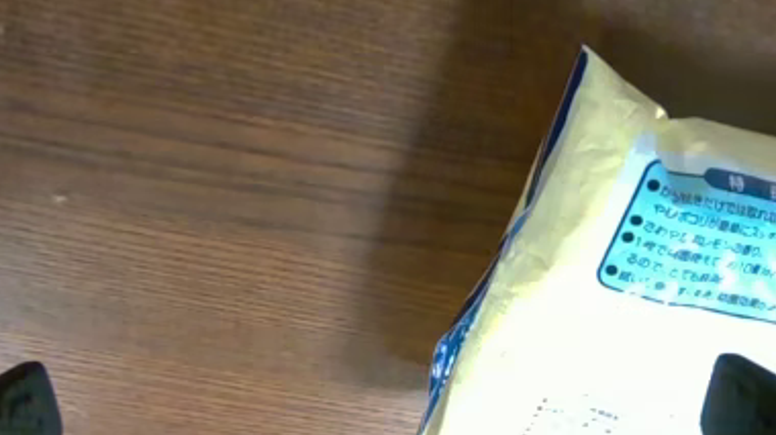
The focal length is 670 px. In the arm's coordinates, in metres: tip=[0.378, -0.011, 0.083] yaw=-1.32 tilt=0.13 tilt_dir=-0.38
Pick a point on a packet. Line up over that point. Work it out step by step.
Packet: pixel (707, 239)
Going straight down, the gripper lands at: (356, 164)
Gap right in the image ≈ 0.084 m
Gap up in the image ≈ -0.008 m
Image right, in the arm's axes = (cos(yaw), sin(yaw)) = (cos(-1.32), sin(-1.32)) = (0.248, -0.969)
Image up, in the arm's axes = (-sin(yaw), cos(yaw)) = (0.969, 0.248)
Move = gap right × image right + gap up × image up = 0.084 × (0.248, -0.969) + (-0.008) × (0.969, 0.248) = (0.013, -0.083) m
Target = tip + move = (0.378, -0.011) + (0.013, -0.083) = (0.391, -0.094) m
Length of the move = √(0.013² + (-0.083)²) = 0.084 m
Already lined up (within 0.02 m)? 0.084 ≥ 0.02, so no
